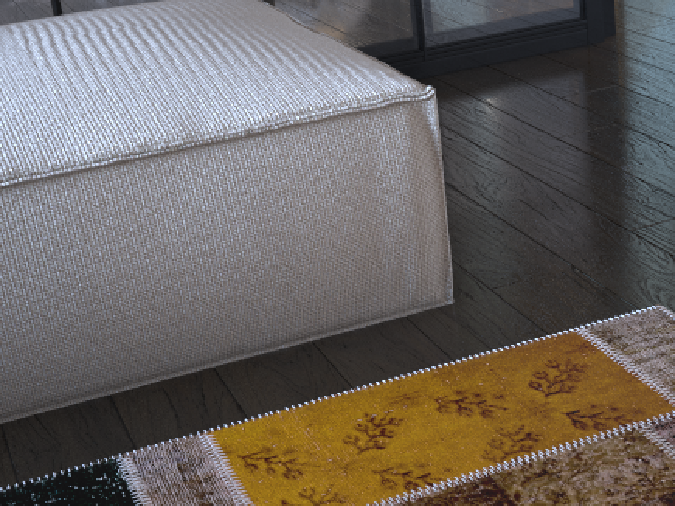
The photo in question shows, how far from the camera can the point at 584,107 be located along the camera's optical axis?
3.00 m

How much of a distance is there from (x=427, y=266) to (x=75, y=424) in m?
0.56

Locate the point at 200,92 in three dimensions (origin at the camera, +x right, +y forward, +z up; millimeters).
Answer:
(-194, 1991, 230)

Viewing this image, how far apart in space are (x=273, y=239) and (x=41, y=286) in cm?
32

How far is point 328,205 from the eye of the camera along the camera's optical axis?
1955 millimetres

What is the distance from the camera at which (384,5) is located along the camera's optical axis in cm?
332

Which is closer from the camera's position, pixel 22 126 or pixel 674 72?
pixel 22 126

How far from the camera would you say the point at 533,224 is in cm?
238

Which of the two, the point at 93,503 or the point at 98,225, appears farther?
the point at 98,225

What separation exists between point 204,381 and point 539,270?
0.58 metres

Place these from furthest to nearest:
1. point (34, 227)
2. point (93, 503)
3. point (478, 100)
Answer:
point (478, 100) > point (34, 227) > point (93, 503)

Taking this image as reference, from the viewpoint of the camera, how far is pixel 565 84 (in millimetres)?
3196

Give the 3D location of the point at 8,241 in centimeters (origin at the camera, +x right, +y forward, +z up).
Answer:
(-43, 182, 2)

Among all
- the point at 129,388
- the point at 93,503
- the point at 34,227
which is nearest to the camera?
the point at 93,503

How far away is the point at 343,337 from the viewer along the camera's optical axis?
204 cm

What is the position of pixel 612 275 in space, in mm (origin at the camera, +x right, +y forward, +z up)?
(430, 2129, -35)

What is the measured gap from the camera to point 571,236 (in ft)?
7.55

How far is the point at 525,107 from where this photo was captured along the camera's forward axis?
305 centimetres

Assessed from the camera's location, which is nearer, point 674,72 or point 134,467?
point 134,467

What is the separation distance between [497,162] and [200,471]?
1.21 metres

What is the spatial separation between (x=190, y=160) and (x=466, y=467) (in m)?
0.58

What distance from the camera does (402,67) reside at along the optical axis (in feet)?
11.0

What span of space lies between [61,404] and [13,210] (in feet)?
0.97
